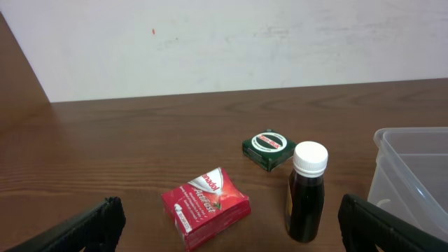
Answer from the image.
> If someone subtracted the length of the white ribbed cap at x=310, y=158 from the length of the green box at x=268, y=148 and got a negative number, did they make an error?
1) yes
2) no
1
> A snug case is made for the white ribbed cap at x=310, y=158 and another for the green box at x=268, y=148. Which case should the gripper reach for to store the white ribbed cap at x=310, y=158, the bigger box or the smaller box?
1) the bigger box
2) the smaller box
2
